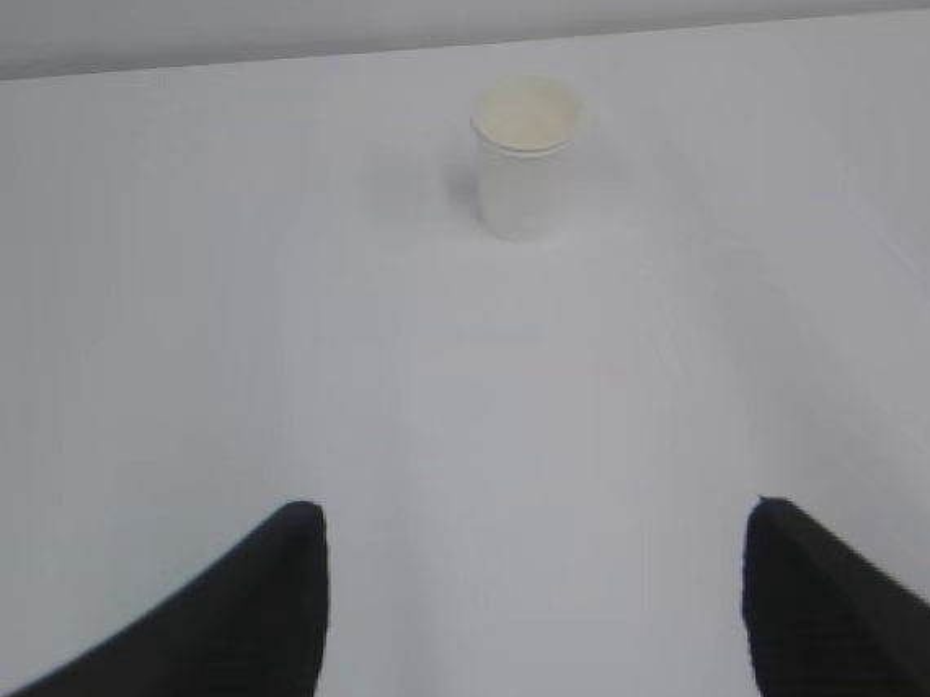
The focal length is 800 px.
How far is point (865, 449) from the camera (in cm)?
44.6
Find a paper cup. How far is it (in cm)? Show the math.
Location: (527, 115)
Endpoints: (526, 77), (526, 239)
Size in pixels = 239 - 77 = 162 px
True size: about 10.0 cm
Depth = focal length * true size / size in pixels = 800 * 10.0 / 162 = 49.4 cm
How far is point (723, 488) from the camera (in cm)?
42.7
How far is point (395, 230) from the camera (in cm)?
53.6
